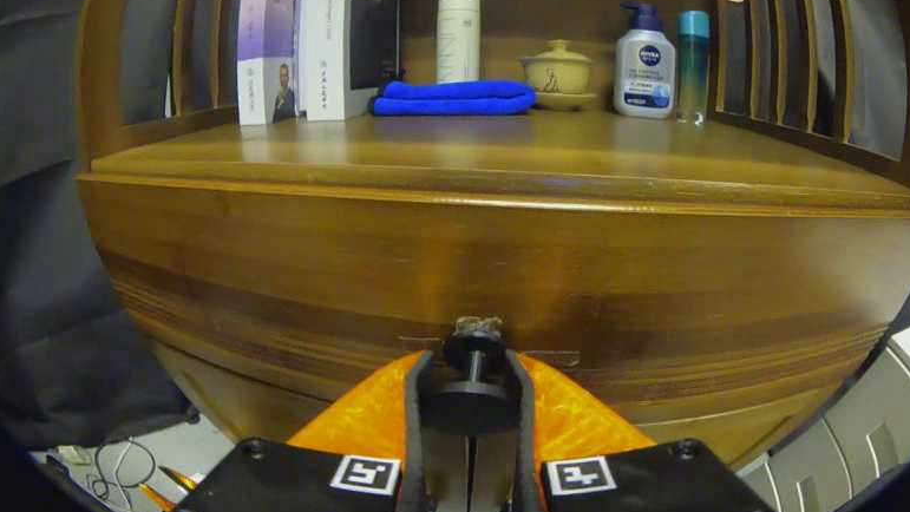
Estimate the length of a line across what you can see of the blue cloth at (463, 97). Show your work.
Real size ≈ 13.3 cm
Edge pixels: (374, 97), (536, 97)
Size in pixels = 536 − 374 = 162 px
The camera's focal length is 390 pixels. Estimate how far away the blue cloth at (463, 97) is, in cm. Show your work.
Depth = focal length × real size ÷ size in pixels = 390 × 13.3 ÷ 162 = 32.0 cm
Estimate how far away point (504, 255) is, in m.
0.131
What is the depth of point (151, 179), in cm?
14.3
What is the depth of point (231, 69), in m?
0.288
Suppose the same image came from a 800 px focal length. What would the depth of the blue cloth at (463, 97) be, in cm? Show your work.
Depth = focal length × real size ÷ size in pixels = 800 × 13.3 ÷ 162 = 65.7 cm
